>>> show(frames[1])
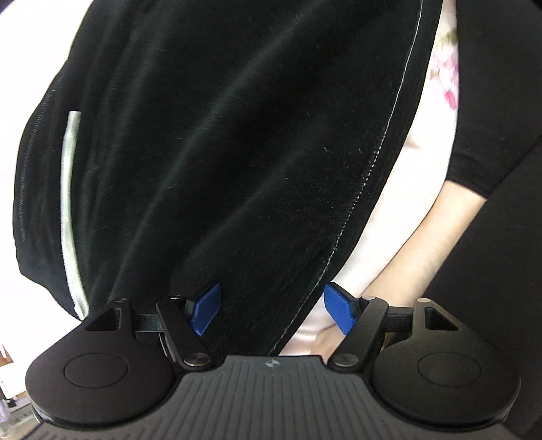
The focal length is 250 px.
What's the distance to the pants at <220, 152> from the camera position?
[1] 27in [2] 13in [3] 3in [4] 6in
[4] 6in
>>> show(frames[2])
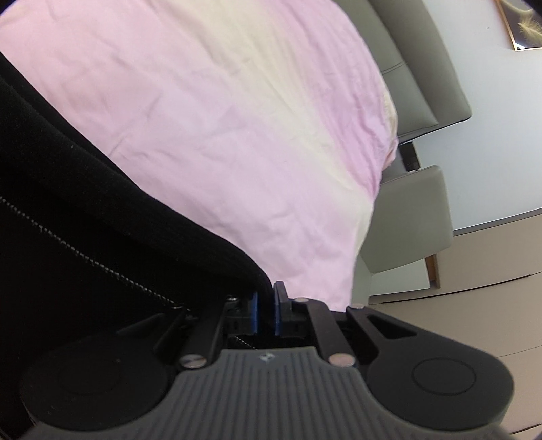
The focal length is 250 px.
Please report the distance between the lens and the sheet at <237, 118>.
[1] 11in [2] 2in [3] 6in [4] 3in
[1] 11in
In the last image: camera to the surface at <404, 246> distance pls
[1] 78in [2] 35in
[2] 35in
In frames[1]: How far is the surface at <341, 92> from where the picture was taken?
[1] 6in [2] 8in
[1] 6in
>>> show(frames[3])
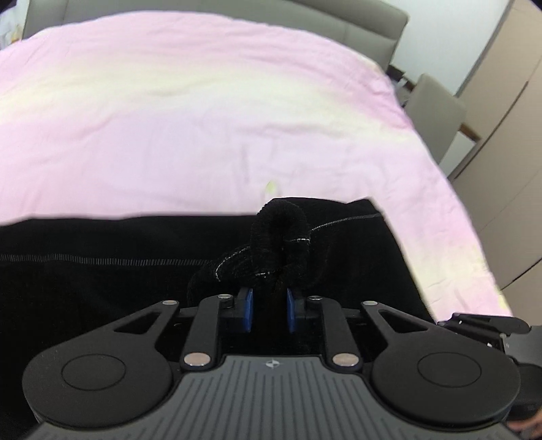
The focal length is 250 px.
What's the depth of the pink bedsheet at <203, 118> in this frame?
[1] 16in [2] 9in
[1] 16in
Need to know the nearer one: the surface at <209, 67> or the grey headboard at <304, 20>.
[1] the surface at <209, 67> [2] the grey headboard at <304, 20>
[1] the surface at <209, 67>
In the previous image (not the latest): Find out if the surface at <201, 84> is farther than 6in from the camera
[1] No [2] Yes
[2] Yes
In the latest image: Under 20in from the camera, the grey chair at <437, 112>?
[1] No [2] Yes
[1] No
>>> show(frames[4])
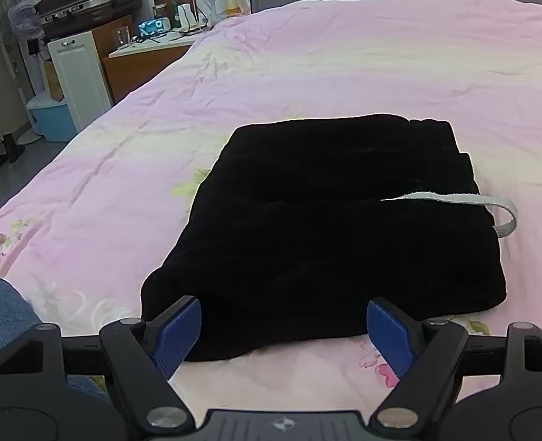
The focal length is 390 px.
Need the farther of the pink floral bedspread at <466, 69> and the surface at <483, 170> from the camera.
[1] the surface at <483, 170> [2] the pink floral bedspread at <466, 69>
[2] the pink floral bedspread at <466, 69>
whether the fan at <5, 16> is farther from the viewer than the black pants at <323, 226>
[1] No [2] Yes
[2] Yes
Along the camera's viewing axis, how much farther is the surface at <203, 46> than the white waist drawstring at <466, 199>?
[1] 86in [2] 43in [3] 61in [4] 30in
[4] 30in
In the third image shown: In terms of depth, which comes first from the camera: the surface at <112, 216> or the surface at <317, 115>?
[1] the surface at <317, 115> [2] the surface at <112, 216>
[2] the surface at <112, 216>
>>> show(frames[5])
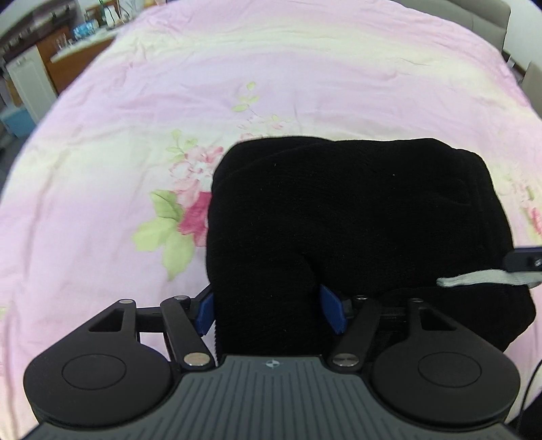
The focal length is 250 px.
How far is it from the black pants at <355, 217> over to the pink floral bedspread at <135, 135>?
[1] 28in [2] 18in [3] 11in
[3] 11in
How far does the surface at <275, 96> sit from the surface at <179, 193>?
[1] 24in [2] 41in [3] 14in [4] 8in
[4] 8in
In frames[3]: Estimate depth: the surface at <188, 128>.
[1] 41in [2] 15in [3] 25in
[2] 15in
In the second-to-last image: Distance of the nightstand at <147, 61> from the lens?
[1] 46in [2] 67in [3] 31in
[2] 67in
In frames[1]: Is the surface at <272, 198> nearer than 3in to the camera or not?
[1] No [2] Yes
[1] No
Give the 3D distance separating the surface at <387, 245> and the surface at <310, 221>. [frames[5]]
2in
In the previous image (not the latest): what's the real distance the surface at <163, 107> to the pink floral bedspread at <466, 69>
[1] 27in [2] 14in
[1] 27in
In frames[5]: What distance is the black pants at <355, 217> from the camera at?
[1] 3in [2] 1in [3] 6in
[3] 6in
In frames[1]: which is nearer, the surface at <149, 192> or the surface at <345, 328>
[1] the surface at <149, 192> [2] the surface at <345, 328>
[2] the surface at <345, 328>
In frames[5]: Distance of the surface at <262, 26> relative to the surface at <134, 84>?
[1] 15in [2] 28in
[1] 15in
